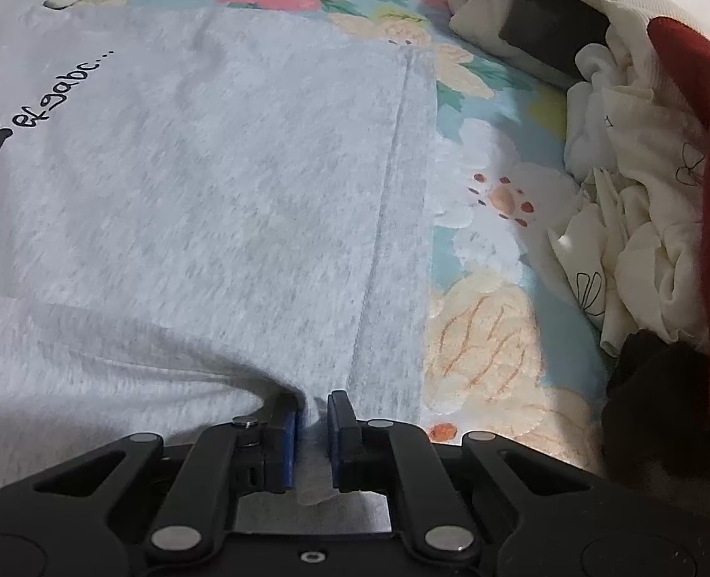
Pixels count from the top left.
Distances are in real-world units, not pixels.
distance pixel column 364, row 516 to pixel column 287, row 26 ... 37 cm
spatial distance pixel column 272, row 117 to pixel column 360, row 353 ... 16 cm
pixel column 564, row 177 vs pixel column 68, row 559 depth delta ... 25 cm
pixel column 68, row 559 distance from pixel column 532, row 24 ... 48 cm
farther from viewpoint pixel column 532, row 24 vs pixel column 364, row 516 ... Pixel column 532, row 24
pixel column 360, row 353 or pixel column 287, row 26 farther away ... Pixel column 287, row 26
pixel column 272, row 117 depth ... 26 cm
